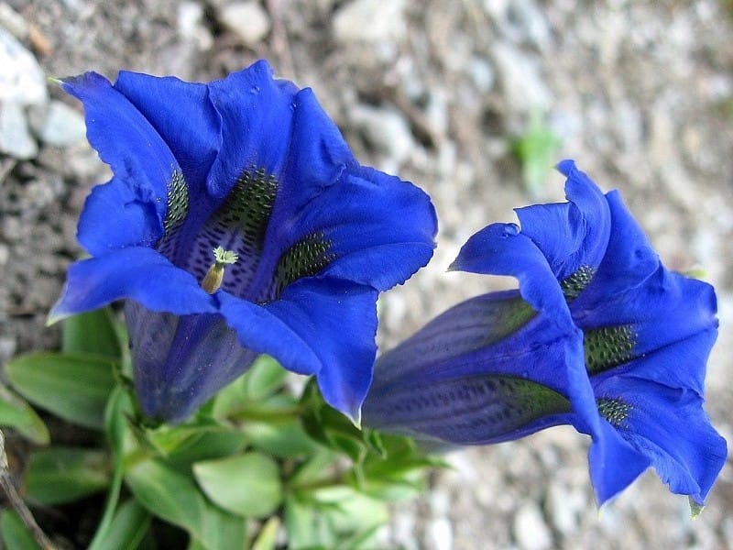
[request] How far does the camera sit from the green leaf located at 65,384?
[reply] About 18.4 centimetres.
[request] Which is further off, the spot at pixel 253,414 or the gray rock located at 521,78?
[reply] The gray rock located at 521,78.
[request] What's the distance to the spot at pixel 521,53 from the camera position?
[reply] About 28.3 centimetres.
